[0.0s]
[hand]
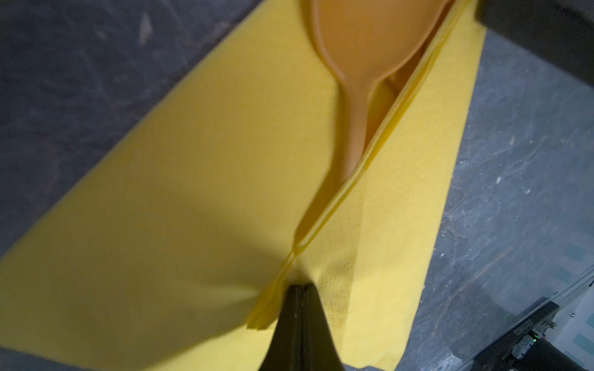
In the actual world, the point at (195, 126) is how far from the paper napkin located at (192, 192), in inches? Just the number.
0.7

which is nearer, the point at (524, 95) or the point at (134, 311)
point at (134, 311)

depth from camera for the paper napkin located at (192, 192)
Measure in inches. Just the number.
2.5

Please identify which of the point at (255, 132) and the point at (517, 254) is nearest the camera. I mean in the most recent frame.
point at (255, 132)

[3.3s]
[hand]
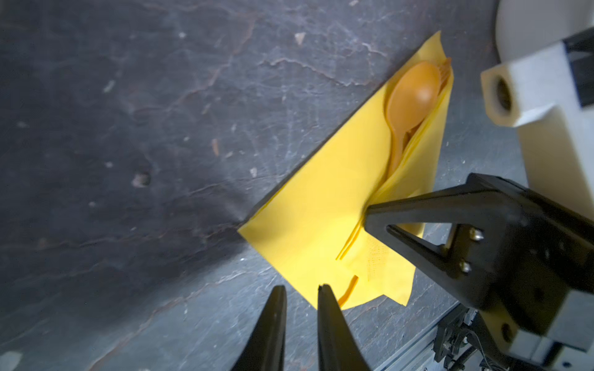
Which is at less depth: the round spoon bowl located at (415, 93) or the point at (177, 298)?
point at (177, 298)

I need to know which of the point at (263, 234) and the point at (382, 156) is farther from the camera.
point at (382, 156)

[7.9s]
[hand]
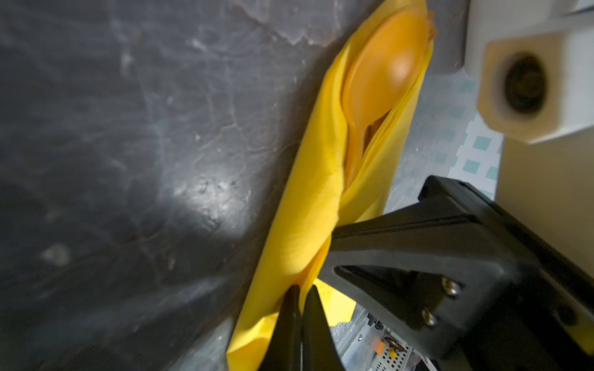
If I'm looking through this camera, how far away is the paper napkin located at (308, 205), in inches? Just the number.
3.2

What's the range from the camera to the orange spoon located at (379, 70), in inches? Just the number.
3.4

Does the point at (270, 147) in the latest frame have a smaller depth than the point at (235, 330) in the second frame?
yes

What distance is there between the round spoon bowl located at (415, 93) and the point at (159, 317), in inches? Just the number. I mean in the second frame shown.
7.5

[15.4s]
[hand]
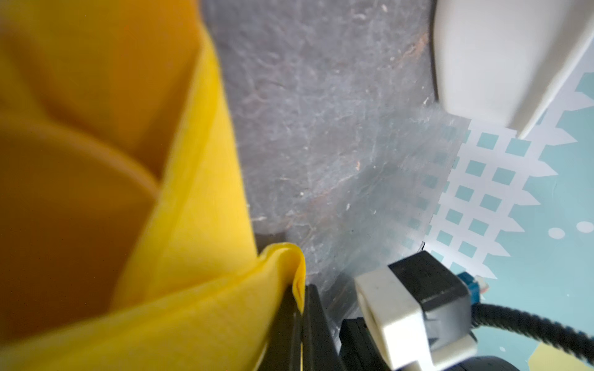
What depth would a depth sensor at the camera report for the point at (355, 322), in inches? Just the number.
6.5

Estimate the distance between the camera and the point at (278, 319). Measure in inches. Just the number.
2.9

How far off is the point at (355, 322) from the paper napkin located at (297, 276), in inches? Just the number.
4.5

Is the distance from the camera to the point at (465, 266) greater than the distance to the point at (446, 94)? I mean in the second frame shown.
no

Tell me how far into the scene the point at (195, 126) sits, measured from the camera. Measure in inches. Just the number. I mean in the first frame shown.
2.3

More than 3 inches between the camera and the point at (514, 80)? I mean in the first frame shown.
yes

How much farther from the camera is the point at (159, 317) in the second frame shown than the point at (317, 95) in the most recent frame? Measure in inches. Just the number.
0.8

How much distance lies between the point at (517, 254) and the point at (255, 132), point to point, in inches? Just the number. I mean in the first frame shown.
10.7

